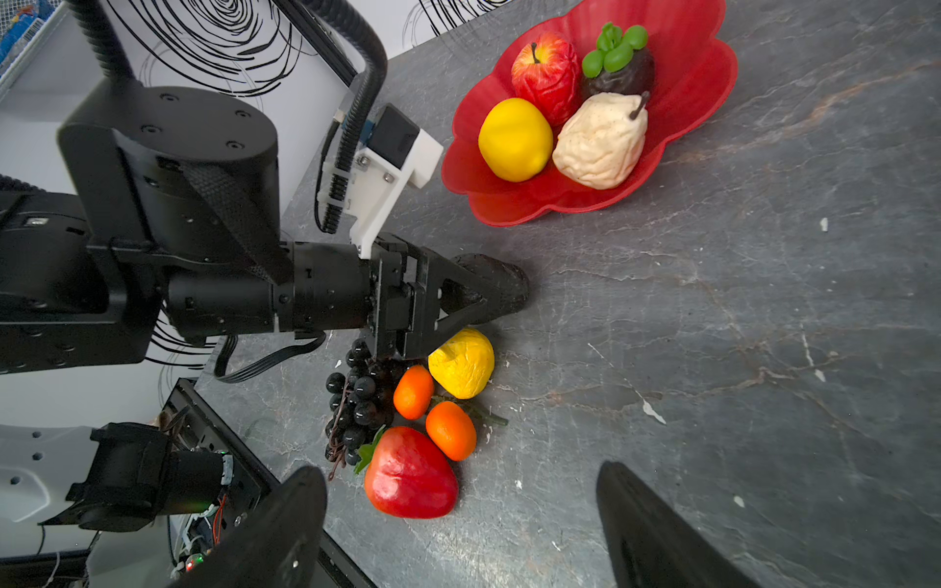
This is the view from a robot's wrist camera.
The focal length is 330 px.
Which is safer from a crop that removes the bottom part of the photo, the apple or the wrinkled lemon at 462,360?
the apple
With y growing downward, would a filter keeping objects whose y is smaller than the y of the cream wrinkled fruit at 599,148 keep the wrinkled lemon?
no
